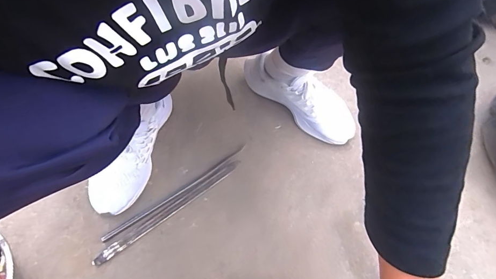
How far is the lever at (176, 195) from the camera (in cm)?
58.9
